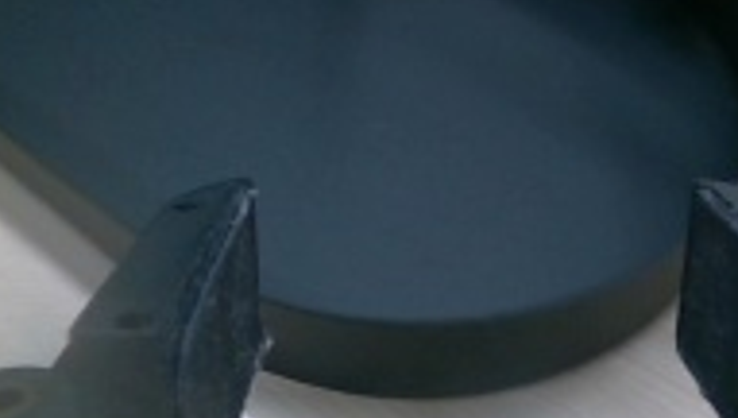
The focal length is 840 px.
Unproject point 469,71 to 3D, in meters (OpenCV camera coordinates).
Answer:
(0.025, -0.034, 0.207)

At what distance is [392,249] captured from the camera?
6.99 inches

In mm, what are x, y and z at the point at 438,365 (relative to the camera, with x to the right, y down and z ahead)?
(12, 27, 146)

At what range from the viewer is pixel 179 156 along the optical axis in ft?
0.646

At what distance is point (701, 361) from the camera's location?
98 mm

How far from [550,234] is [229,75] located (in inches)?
3.55

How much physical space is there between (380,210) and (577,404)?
0.058 m

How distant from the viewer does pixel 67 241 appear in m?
0.184

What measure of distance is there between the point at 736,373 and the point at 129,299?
0.063m

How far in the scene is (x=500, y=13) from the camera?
21.8 cm

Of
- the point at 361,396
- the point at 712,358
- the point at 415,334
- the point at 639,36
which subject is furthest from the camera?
the point at 639,36

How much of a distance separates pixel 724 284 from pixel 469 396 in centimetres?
7.5

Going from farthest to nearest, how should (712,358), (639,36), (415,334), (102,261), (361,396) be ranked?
(639,36) → (102,261) → (361,396) → (415,334) → (712,358)

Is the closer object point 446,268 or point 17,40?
point 446,268

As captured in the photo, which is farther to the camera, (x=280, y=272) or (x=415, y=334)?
(x=280, y=272)

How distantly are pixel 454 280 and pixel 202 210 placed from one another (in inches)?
3.38

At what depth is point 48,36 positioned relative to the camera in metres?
0.226

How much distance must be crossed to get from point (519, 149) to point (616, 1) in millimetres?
57

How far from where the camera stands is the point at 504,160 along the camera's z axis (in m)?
0.189

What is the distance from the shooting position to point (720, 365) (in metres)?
0.092

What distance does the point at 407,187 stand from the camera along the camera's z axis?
0.187 metres

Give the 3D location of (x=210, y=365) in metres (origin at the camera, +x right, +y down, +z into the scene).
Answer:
(-0.015, 0.015, 0.080)

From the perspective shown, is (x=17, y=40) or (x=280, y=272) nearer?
(x=280, y=272)
